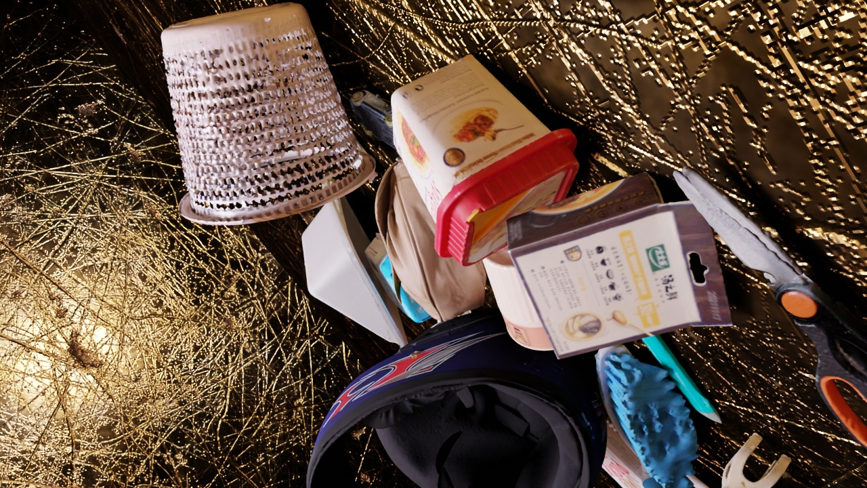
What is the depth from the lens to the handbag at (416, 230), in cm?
65.0
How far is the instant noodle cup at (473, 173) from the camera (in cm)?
48.1
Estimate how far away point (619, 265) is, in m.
0.409
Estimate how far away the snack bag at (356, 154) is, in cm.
81.7
